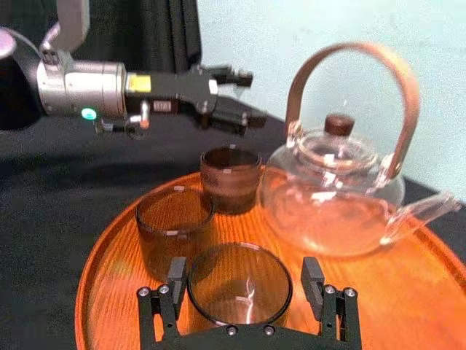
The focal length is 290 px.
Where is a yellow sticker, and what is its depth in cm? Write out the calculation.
Position in the image: (140, 83)
Edge pixels: (129, 83), (150, 83)
Apparent size = 150 - 129 = 21 px
Real size: about 2.1 cm
Distance = focal length * real size / apparent size = 290 * 2.1 / 21 = 29.0 cm
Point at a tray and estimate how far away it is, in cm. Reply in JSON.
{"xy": [410, 284], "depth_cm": 25.0}
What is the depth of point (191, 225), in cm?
29.3
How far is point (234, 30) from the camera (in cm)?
74.0
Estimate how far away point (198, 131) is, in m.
0.578
